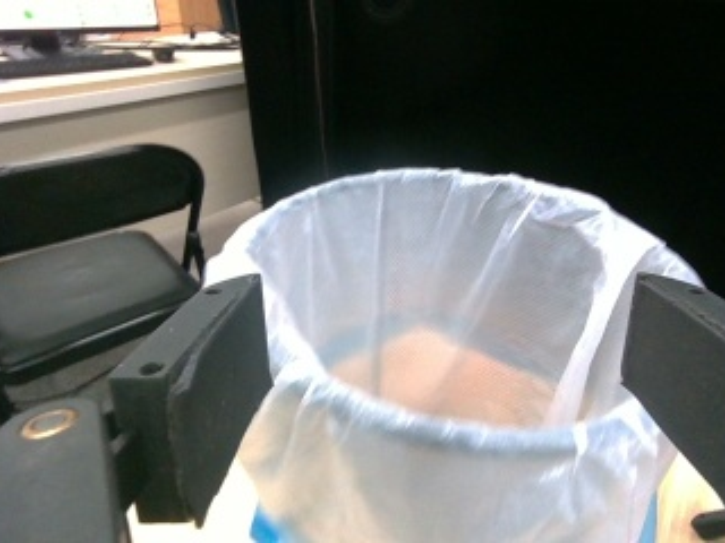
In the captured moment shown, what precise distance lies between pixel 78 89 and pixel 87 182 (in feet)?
2.160

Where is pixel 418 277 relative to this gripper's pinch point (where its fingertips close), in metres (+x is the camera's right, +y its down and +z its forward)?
(0.025, -0.003, 0.261)

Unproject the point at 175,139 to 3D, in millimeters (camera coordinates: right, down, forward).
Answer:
(-589, -420, 1600)

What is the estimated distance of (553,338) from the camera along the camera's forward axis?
0.351 metres

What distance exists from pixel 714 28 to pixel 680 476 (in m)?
0.874

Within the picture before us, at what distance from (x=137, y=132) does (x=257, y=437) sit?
151.2cm

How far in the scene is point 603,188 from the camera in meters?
1.130

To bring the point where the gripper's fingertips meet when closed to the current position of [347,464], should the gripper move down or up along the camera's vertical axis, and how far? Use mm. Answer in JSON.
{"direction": "down", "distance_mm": 61}

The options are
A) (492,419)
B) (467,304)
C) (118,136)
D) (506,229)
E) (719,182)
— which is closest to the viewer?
(506,229)

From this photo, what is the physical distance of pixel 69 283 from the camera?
1085mm

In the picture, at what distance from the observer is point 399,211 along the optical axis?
0.350m

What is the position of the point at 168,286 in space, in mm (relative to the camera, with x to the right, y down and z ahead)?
(-421, 32, 1105)

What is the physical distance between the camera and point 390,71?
1.373 meters

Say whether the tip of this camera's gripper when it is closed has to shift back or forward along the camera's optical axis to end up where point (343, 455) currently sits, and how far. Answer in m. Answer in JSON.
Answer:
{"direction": "forward", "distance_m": 0.061}

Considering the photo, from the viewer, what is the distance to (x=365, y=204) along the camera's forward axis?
33.8cm

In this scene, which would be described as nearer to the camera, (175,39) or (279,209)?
(279,209)

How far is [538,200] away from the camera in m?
0.326

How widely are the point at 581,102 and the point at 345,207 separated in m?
0.973

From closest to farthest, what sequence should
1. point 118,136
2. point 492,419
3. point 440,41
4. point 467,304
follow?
point 467,304
point 492,419
point 440,41
point 118,136

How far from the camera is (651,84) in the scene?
3.225 ft

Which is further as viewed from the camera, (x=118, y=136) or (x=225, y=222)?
(x=225, y=222)

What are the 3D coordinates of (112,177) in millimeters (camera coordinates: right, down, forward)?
(-417, -157, 850)

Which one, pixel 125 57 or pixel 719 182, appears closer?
pixel 719 182

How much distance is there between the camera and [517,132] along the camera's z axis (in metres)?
1.209

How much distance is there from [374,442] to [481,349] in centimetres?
24.9

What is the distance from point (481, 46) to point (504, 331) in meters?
1.018

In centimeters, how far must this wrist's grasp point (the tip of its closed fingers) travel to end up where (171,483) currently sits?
6.5
